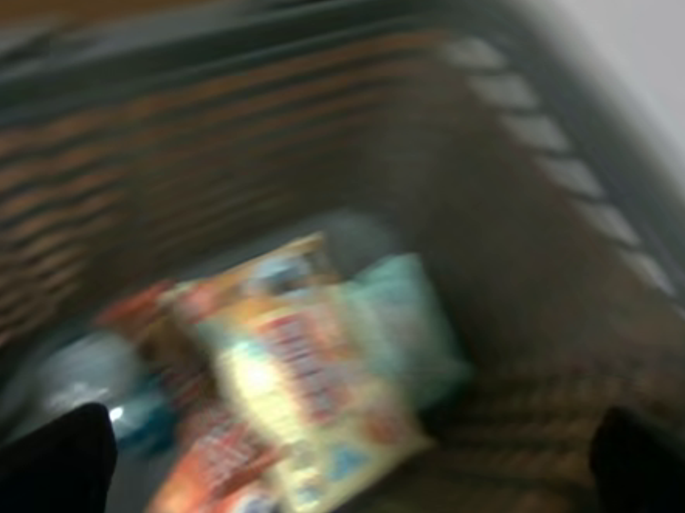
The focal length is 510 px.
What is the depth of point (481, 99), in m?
0.317
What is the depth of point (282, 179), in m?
0.373
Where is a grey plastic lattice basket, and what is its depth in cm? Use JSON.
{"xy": [73, 168], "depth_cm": 25.7}
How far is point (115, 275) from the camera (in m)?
0.372
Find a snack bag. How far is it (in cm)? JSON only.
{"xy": [324, 409], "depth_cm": 37.8}
